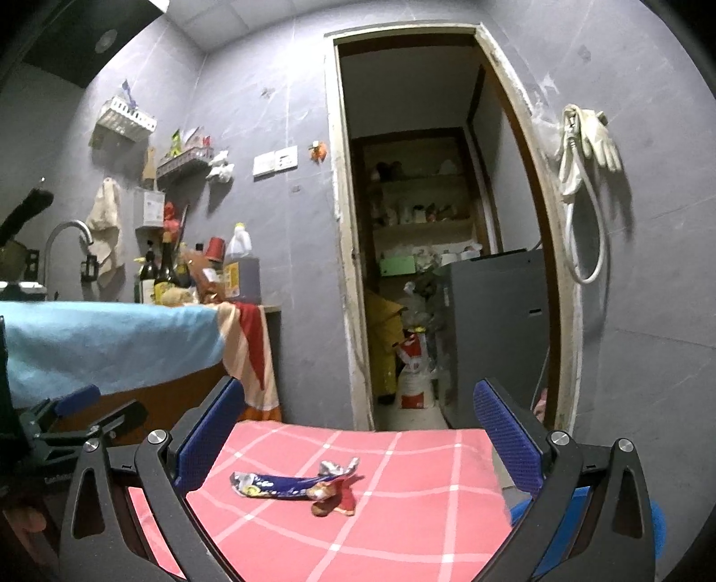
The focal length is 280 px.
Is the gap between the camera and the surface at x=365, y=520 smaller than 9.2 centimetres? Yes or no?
No
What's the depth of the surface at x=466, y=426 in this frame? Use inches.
42.8 inches from the camera.
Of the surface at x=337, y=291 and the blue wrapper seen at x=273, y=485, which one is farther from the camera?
The surface at x=337, y=291 is deeper.
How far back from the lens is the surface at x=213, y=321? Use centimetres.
Maybe 51.8 centimetres.
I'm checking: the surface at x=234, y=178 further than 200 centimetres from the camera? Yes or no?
No
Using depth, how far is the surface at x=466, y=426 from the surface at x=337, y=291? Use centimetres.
It comes to 86.7 centimetres.
